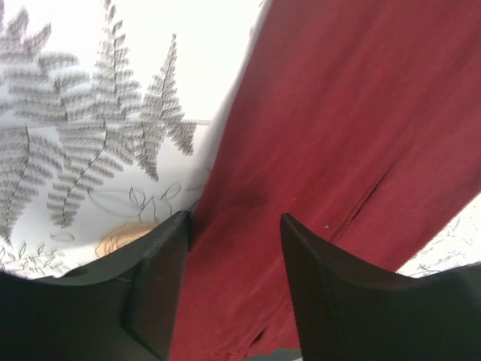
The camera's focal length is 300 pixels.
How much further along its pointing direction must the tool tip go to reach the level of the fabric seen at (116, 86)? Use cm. Counting only the direction the gripper points, the fabric seen at (116, 86) is ahead of the jaw tips by 0.9 cm.
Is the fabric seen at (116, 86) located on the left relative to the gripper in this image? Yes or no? Yes
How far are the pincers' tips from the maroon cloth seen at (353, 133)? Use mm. The separation between the fingertips and the maroon cloth seen at (353, 133) measures 76 mm.
